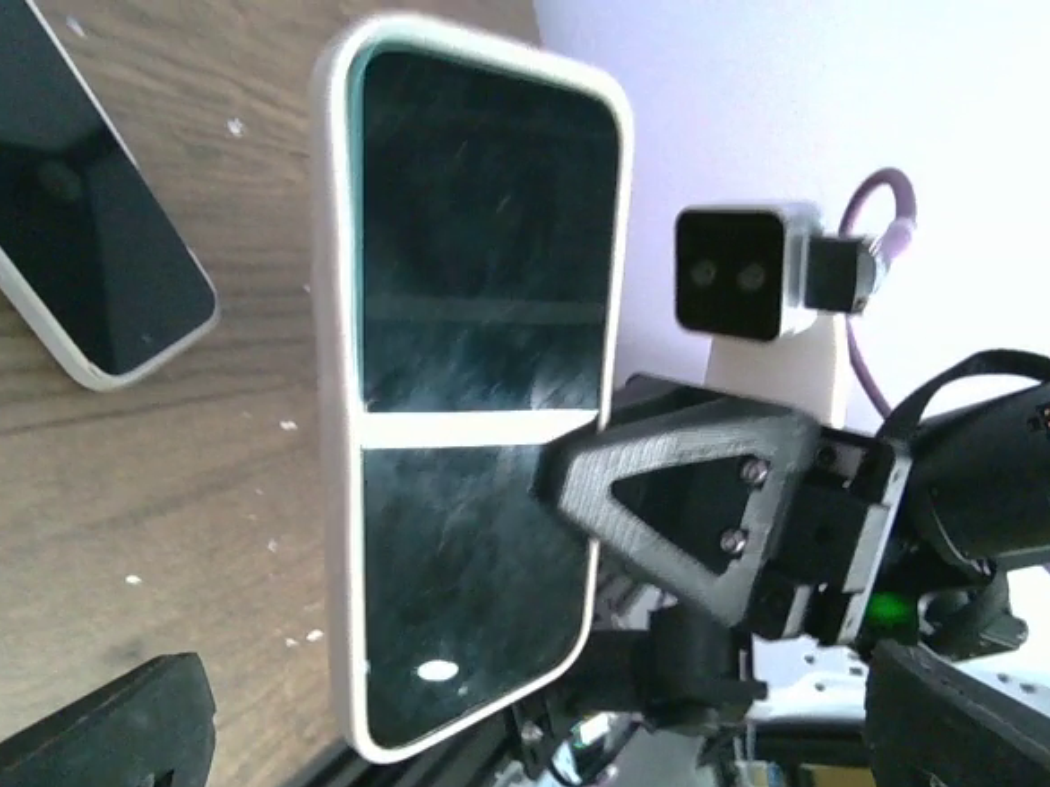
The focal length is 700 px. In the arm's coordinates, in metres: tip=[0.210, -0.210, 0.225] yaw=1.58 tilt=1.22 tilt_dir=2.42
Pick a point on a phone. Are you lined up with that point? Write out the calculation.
Phone: at (56, 214)
Where the gripper would land, going straight down: left of the picture
Gap right in the picture ≈ 0.011 m
Gap up in the picture ≈ 0.164 m
Picture right, in the arm's axes = (cos(yaw), sin(yaw)) = (cos(1.58), sin(1.58)) = (-0.009, 1.000)
Picture up, in the arm's axes = (-sin(yaw), cos(yaw)) = (-1.000, -0.009)
Move = gap right × picture right + gap up × picture up = 0.011 × (-0.009, 1.000) + 0.164 × (-1.000, -0.009) = (-0.164, 0.010) m
Goal = tip + move = (0.210, -0.210) + (-0.164, 0.010) = (0.046, -0.200) m
Length of the move = √((-0.164)² + 0.010²) = 0.164 m
Lined up (within 0.02 m)? 0.164 ≥ 0.02, so no
